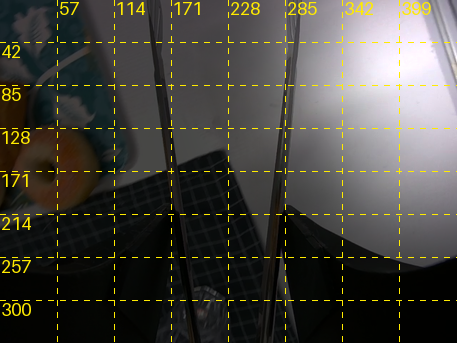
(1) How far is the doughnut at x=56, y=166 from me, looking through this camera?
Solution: 28.2cm.
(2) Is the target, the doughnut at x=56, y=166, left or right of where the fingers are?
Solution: Left.
